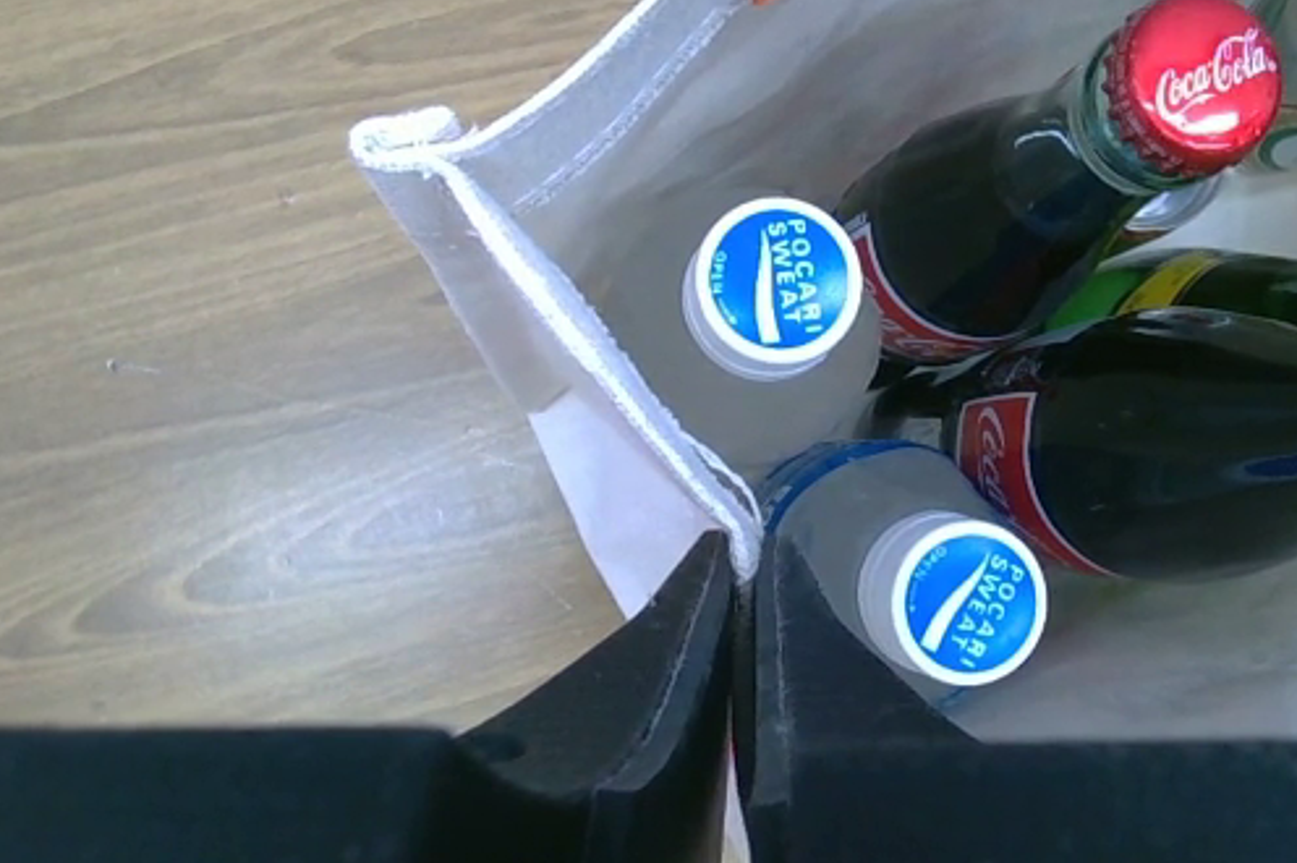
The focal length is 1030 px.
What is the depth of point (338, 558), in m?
0.358
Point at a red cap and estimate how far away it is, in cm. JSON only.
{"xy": [1193, 84], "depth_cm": 15.2}
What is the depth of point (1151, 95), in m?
0.151
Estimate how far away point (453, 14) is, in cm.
37.3
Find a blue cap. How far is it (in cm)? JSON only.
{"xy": [775, 268], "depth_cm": 17.7}
